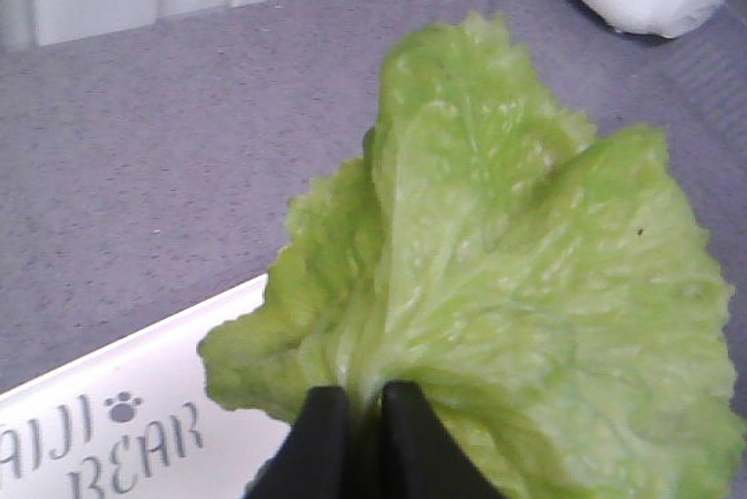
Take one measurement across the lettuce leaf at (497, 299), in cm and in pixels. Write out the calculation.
True size ~ 10.3 cm
Endpoints: (315, 181), (740, 457)
Size in the image = sqrt((740 - 315)**2 + (457 - 181)**2) = 507 px
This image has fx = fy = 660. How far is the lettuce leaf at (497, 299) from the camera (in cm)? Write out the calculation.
Distance = focal length * true size / size in the image = 660 * 10.3 / 507 = 13.4 cm
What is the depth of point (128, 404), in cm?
41.4
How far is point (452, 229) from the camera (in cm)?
13.0
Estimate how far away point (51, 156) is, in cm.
50.5
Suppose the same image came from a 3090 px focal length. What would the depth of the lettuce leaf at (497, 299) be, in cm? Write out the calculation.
Distance = focal length * true size / size in the image = 3090 * 10.3 / 507 = 62.8 cm
